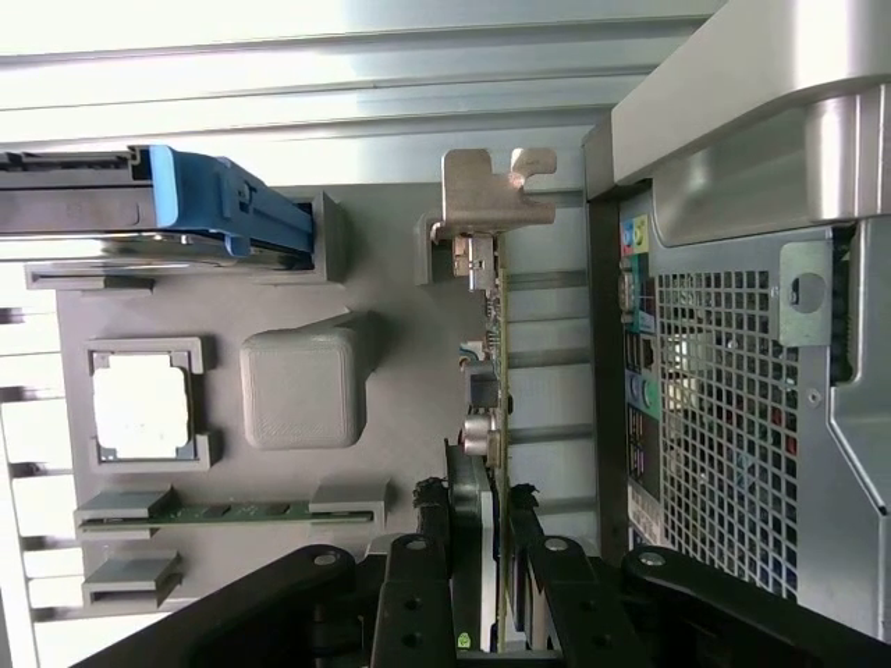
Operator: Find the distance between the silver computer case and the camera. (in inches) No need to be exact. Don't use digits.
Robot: six inches
